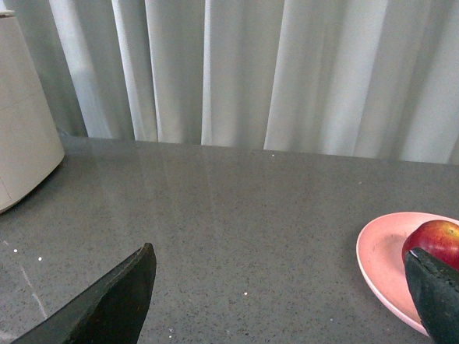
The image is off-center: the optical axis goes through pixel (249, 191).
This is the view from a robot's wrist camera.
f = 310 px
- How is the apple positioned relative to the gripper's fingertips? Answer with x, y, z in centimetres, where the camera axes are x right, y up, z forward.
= (22.1, -4.0, 26.7)
